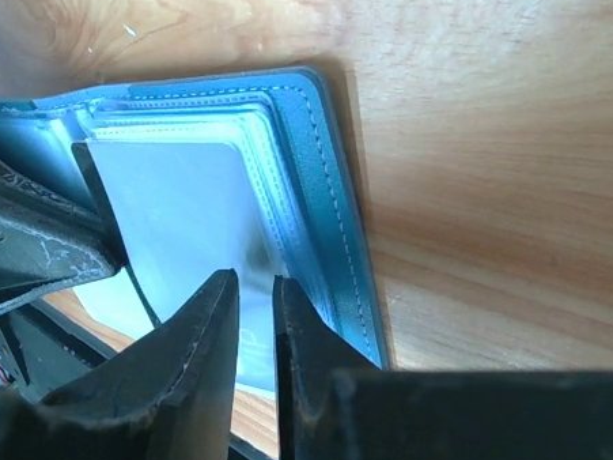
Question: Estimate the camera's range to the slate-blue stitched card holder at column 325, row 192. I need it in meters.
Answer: 0.127

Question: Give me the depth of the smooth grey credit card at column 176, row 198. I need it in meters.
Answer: 0.149

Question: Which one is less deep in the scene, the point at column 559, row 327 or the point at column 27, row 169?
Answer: point at column 559, row 327

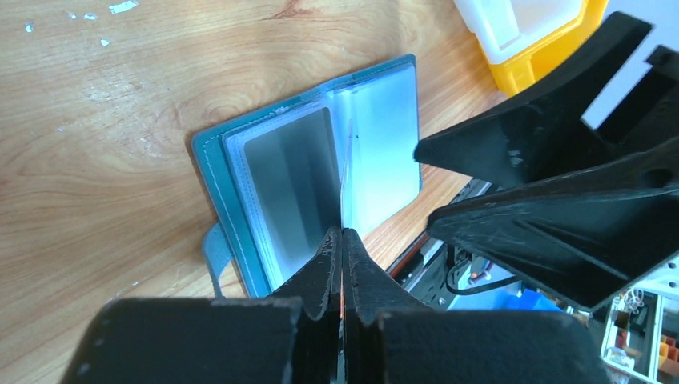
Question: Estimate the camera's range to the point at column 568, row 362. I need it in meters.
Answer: 0.031

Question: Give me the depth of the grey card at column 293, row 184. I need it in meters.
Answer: 0.173

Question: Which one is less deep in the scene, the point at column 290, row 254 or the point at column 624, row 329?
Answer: point at column 290, row 254

